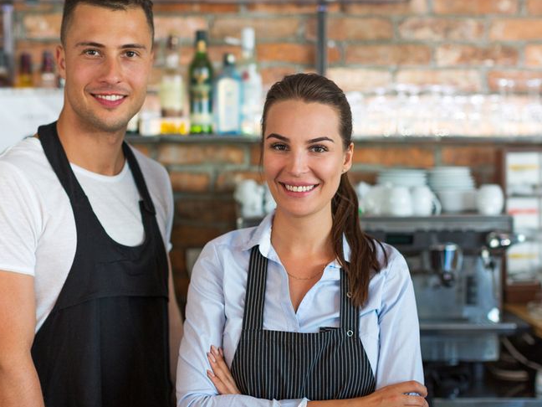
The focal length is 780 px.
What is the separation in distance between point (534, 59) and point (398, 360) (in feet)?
5.73

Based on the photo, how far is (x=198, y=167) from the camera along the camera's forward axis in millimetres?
2845

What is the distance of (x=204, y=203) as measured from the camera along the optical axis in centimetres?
284

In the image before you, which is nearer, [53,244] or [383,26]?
[53,244]

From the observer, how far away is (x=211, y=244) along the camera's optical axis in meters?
1.66

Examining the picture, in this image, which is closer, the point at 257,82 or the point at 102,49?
the point at 102,49

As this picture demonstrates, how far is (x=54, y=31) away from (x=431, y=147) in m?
1.44

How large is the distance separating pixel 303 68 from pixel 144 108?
60 centimetres

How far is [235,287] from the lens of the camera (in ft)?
5.25

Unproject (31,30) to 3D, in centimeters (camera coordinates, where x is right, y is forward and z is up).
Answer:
(-87, 279, 62)

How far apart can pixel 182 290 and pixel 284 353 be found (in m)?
1.30

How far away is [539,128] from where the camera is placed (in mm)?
2787

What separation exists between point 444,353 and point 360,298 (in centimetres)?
105

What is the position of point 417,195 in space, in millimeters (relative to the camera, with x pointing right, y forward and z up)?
(469, 2491, 25)

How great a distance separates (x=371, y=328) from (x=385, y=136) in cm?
121

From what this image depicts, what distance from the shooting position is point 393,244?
240 cm

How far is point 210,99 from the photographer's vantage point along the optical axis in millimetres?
2666

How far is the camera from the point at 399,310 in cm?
156

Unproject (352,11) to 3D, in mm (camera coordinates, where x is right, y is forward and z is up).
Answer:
(298, 2846, 701)

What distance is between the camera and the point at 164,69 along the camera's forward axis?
282 cm

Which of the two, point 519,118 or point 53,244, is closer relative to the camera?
point 53,244
